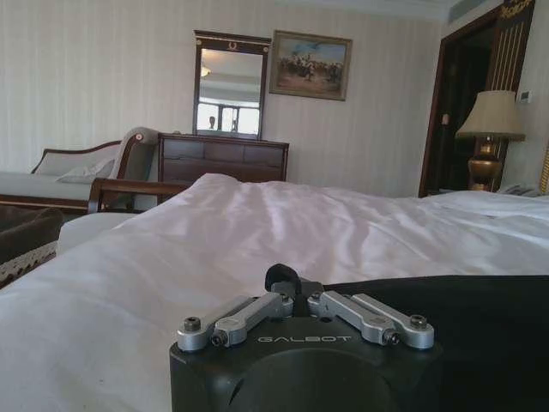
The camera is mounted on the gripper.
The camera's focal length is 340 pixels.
Which one is deeper in the image, the surface at 360,207 or the surface at 153,126?
=> The surface at 153,126.
Am I right that the surface at 507,116 is closer to the camera than the surface at 297,222, or not? Return a boolean.
=> False
Camera-to-surface at 380,27 range in feet?
=> 11 feet.
What's the distance between the surface at 148,162 and the surface at 507,116 in feet?
=> 10 feet.
From where this photo was taken, how far away is the surface at 171,185 in feet?
=> 5 feet.
